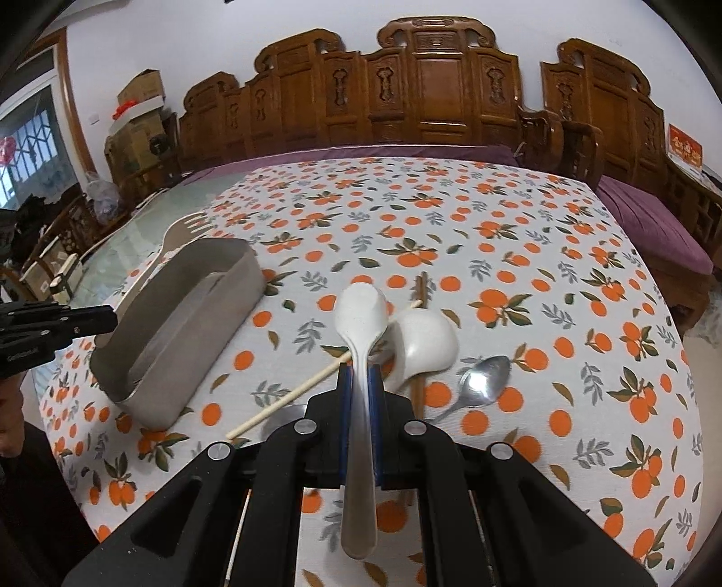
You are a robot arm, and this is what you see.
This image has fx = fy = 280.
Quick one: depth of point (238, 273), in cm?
24.5
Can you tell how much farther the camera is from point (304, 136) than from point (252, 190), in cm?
65.2
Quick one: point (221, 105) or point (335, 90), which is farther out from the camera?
point (221, 105)
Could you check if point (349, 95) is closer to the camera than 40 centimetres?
no
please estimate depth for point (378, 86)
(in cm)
96.3
